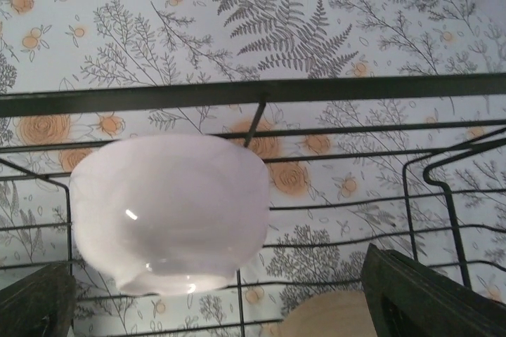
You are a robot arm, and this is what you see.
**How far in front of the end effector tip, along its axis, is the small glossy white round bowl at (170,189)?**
Something like 0.036 metres.

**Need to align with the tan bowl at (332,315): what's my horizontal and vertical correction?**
I'd say 0.071 metres to the right and 0.090 metres down.

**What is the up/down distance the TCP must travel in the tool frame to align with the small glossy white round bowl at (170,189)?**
Go 0.012 metres up.

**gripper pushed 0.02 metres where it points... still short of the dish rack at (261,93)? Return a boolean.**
True

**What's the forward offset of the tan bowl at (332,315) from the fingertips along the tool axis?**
Roughly 0.061 metres ahead of the tips.

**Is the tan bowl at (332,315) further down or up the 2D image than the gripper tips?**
The tan bowl at (332,315) is further down in the 2D image.

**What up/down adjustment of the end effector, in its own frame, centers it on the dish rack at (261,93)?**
0.052 metres up relative to the gripper axis.

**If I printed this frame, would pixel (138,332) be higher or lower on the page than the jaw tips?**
Pixel (138,332) is lower in the frame.

